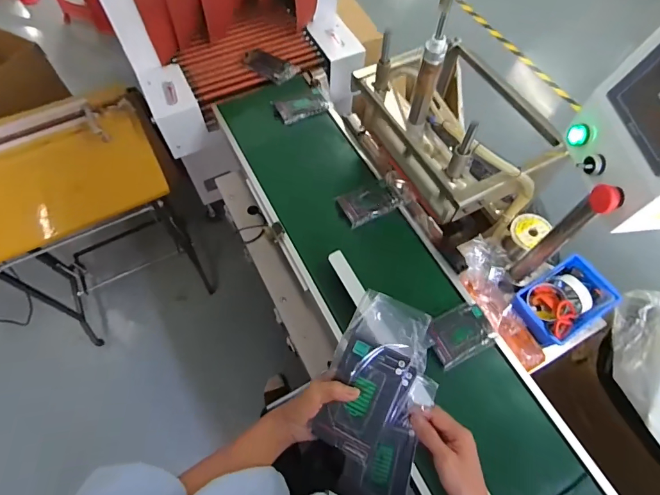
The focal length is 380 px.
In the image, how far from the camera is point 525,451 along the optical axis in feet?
2.408

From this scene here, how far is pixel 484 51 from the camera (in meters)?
2.383

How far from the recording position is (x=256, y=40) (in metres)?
1.149

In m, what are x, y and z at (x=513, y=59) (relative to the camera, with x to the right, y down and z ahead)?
(1.118, -1.141, 2.331)

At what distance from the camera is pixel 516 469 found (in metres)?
0.748

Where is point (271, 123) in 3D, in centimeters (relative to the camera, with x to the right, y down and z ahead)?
(-18.2, -38.6, 119.0)

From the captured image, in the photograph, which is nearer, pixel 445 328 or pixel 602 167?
pixel 602 167

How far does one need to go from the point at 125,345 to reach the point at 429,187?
1.362 metres

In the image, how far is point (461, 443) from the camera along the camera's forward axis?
17.61 inches

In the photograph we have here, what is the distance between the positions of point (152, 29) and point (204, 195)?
718mm

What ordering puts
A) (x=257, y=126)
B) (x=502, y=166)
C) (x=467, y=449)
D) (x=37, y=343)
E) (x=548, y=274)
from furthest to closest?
(x=37, y=343)
(x=257, y=126)
(x=548, y=274)
(x=502, y=166)
(x=467, y=449)

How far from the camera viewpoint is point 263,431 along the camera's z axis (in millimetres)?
485

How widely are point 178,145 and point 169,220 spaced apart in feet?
1.756

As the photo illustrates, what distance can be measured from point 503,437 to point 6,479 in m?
1.598

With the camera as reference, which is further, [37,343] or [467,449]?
[37,343]

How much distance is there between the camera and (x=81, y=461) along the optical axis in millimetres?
1401

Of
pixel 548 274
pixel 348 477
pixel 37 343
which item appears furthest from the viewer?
pixel 37 343

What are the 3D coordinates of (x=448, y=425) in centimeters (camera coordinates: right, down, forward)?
(14.4, 21.5, 46.3)

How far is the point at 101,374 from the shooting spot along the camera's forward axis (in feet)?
4.879

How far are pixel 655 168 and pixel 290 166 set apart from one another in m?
0.959

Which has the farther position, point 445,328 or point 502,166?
point 445,328

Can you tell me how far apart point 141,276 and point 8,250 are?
1.814 feet

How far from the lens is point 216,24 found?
1087mm
